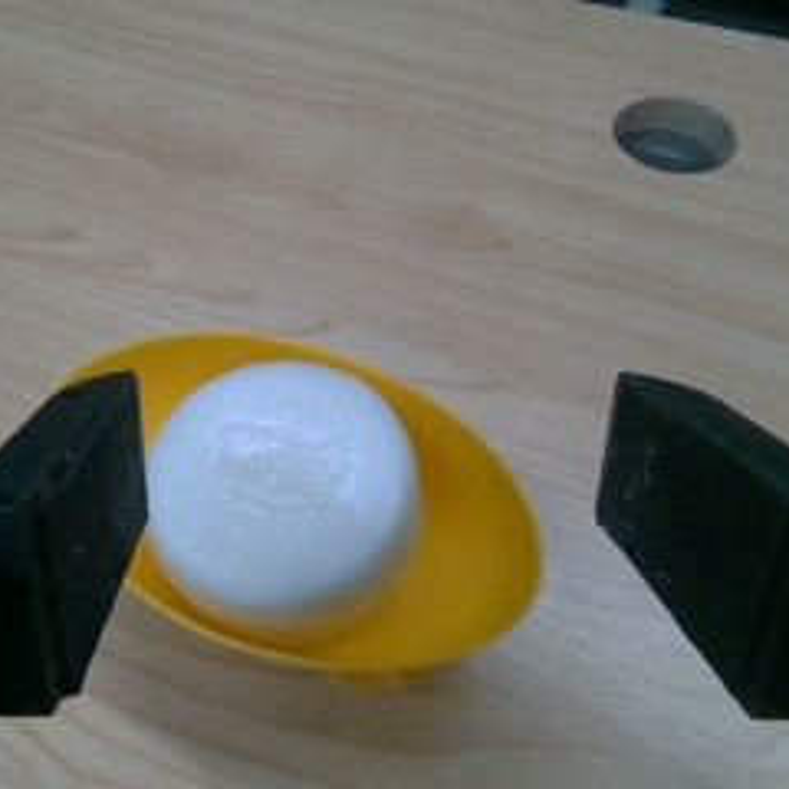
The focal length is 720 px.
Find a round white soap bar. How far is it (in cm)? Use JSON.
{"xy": [284, 491], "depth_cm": 15.8}
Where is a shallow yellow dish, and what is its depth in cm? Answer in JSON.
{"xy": [468, 590], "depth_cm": 16.4}
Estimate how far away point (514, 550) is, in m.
0.161
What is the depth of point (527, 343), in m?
0.252
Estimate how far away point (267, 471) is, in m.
0.161
